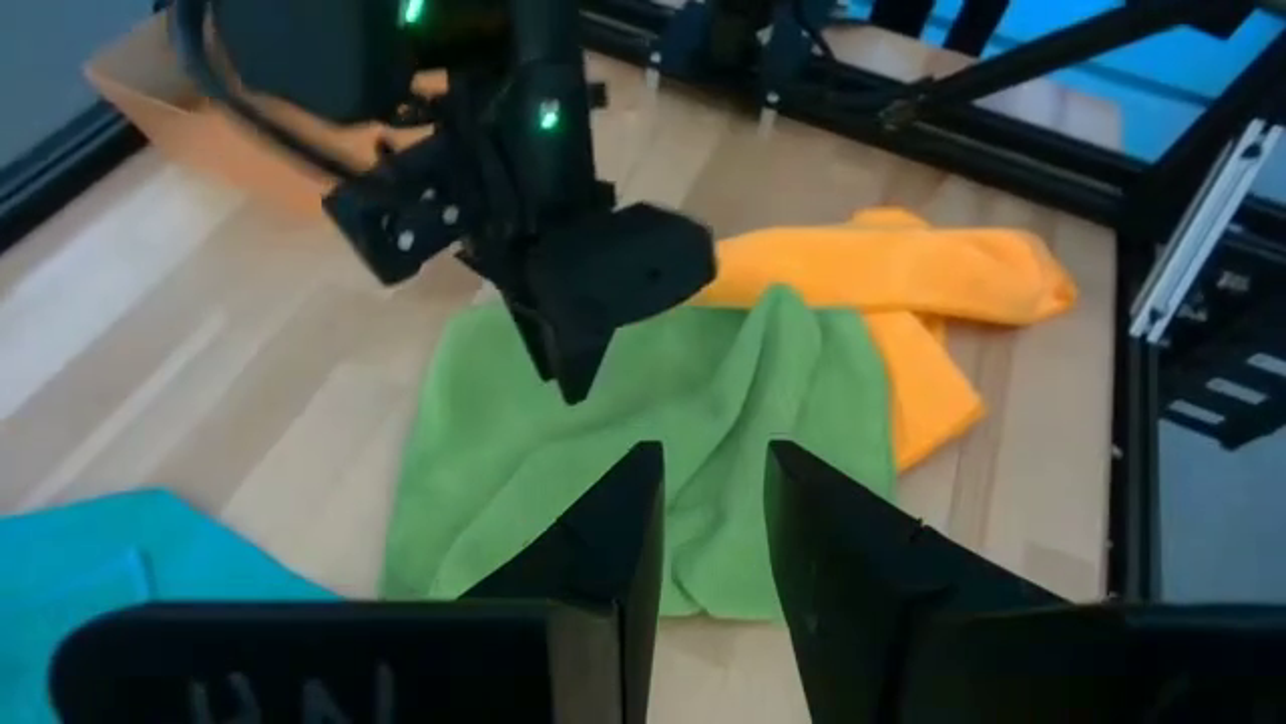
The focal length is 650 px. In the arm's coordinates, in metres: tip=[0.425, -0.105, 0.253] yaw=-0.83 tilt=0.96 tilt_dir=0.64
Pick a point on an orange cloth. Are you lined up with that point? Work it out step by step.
Orange cloth: pixel (913, 272)
Going straight down, the gripper lands at: (600, 702)
Offset right in the image ~ 0.191 m
Offset up in the image ~ 0.246 m
Image right, in the arm's axes = (cos(yaw), sin(yaw)) = (cos(-0.83), sin(-0.83)) = (0.675, -0.738)
Image up, in the arm's axes = (-sin(yaw), cos(yaw)) = (0.738, 0.675)
Move = offset right * image right + offset up * image up = 0.191 * (0.675, -0.738) + 0.246 * (0.738, 0.675) = (0.310, 0.025) m
New position = tip + move = (0.425, -0.105) + (0.310, 0.025) = (0.735, -0.080) m
Length of the move = sqrt(0.310**2 + 0.025**2) = 0.311 m
Lined up (within 0.02 m)? 0.311 >= 0.02, so no
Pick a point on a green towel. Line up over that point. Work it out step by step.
Green towel: pixel (720, 381)
Going straight down, the gripper lands at: (600, 702)
Offset right in the image ~ 0.064 m
Offset up in the image ~ 0.173 m
Image right, in the arm's axes = (cos(yaw), sin(yaw)) = (cos(-0.83), sin(-0.83)) = (0.675, -0.738)
Image up, in the arm's axes = (-sin(yaw), cos(yaw)) = (0.738, 0.675)
Move = offset right * image right + offset up * image up = 0.064 * (0.675, -0.738) + 0.173 * (0.738, 0.675) = (0.171, 0.070) m
New position = tip + move = (0.425, -0.105) + (0.171, 0.070) = (0.596, -0.035) m
Length of the move = sqrt(0.171**2 + 0.070**2) = 0.185 m
Lined up to begin with (within 0.02 m)? 0.185 >= 0.02, so no
